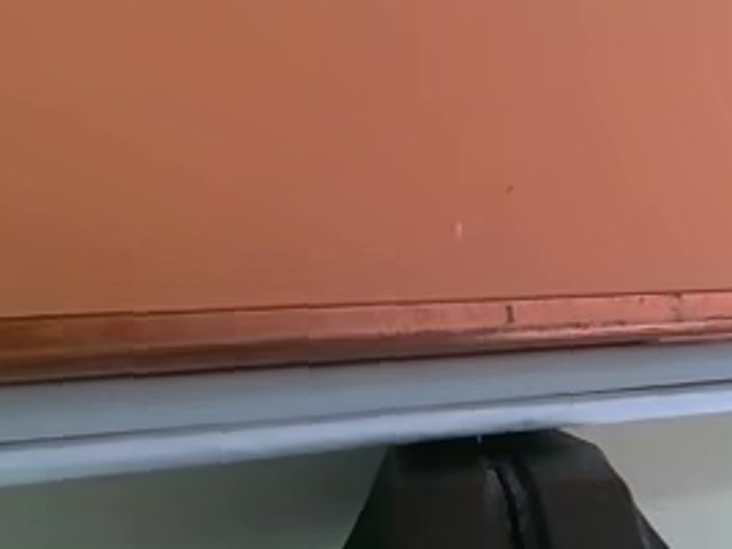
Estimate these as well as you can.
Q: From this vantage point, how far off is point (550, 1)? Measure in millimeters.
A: 95mm
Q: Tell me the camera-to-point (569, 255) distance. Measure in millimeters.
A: 91mm
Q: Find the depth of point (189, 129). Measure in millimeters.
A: 79mm
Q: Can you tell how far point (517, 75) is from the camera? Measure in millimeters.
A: 92mm
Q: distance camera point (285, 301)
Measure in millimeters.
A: 79mm
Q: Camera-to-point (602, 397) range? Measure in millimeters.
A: 91mm
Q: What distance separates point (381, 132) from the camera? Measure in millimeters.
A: 85mm
